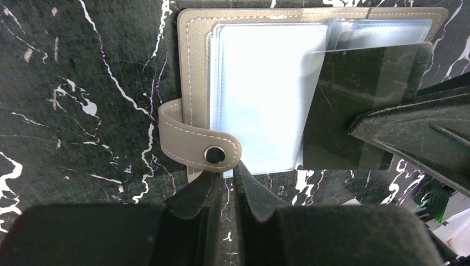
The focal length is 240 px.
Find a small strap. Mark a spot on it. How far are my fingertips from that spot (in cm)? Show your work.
Where the fingertips would meet: at (226, 163), depth ≈ 14.9 cm
Small strap: at (187, 141), depth ≈ 10.7 cm
Ahead = object depth - fingertip depth = 10.7 - 14.9 = -4.2 cm
Right of the fingertips ≈ -1.7 cm
Down from the fingertips ≈ -1.5 cm
Straight-line distance = sqrt(ahead^2 + right^2 + down^2) = sqrt((-4.2)^2 + (-1.7)^2 + (-1.5)^2) = 4.8 cm
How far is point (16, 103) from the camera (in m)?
0.095
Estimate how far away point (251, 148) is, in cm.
14.6
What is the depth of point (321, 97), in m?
0.131
